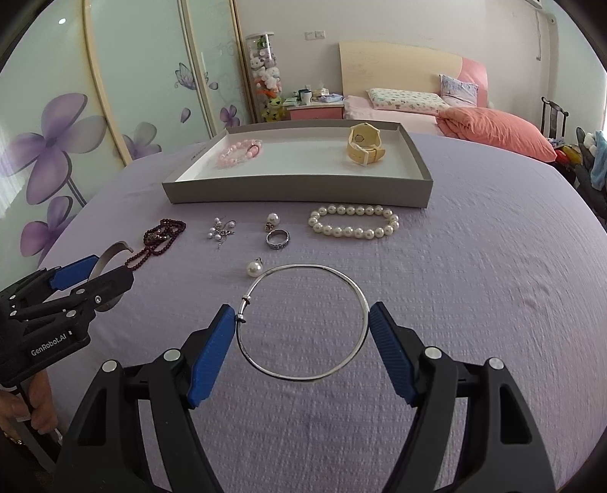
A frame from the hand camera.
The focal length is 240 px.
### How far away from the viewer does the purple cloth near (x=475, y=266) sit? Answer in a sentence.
The range from the camera to the purple cloth near (x=475, y=266) is 16.9 centimetres.

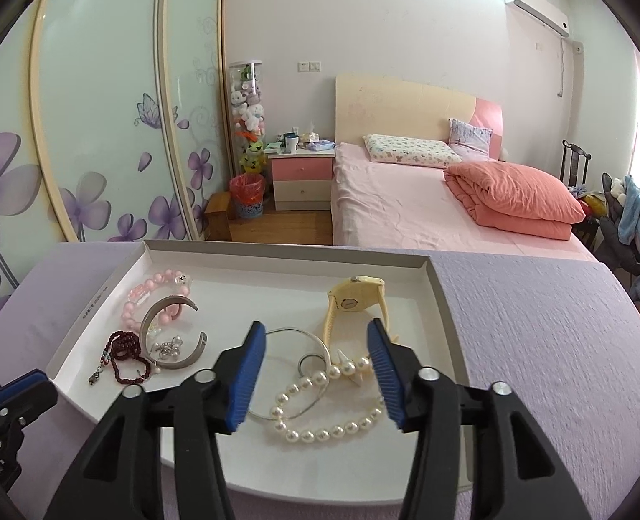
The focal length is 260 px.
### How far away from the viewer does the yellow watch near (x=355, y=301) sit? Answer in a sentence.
The range from the camera to the yellow watch near (x=355, y=301) is 21.3 centimetres.

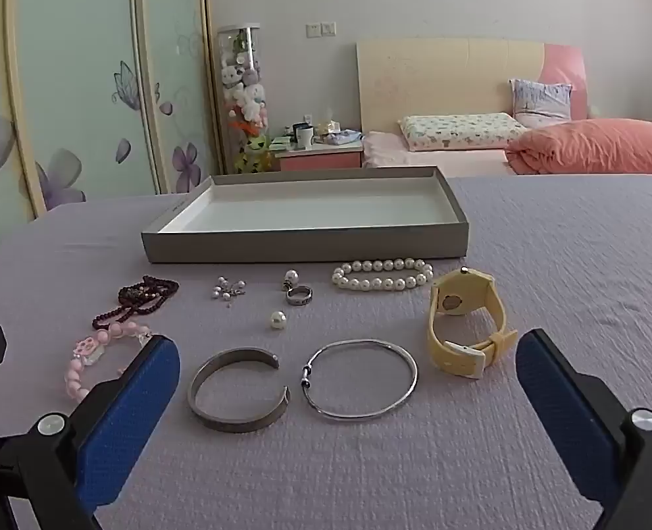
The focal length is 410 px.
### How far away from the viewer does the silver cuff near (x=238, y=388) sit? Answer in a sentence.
The range from the camera to the silver cuff near (x=238, y=388) is 24.4 centimetres.

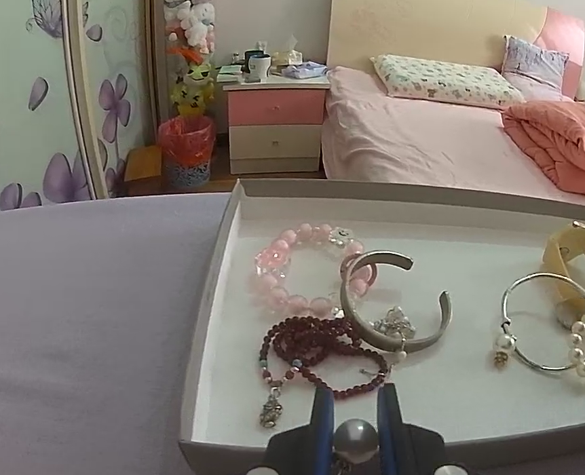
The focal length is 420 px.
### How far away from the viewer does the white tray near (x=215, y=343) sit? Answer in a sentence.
The range from the camera to the white tray near (x=215, y=343) is 21.5 centimetres.

